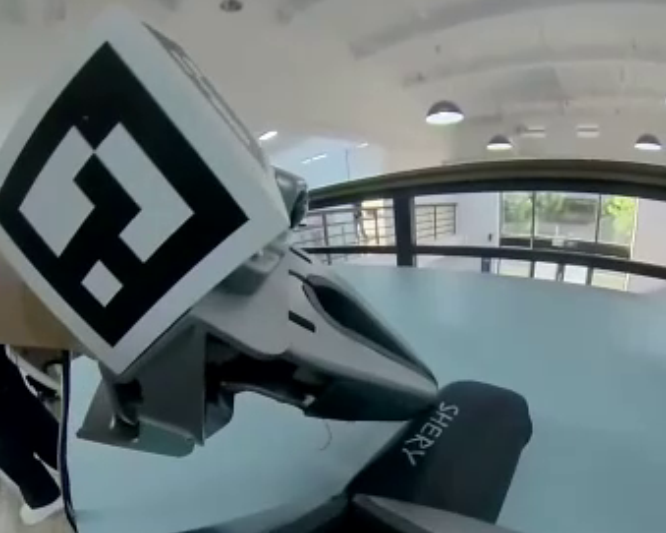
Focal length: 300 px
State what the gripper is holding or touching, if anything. The gripper is touching a dark, soft-looking object with light lettering on it.
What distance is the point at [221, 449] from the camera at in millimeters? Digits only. 196
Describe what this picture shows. A gripper with a black-and-white square marker beside it is at a dark item with light lettering on a light blue table, with a dark railing, windows and hanging lamps in the bright room behind.
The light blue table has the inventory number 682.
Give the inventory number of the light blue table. Number 682
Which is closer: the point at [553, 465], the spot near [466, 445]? spot near [466, 445]
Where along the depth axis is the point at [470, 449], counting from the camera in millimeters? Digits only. 102
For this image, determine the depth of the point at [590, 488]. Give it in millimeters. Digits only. 106
